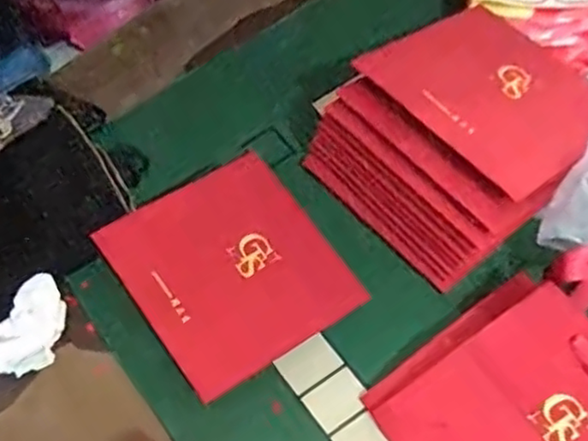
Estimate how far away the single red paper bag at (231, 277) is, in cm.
46.2
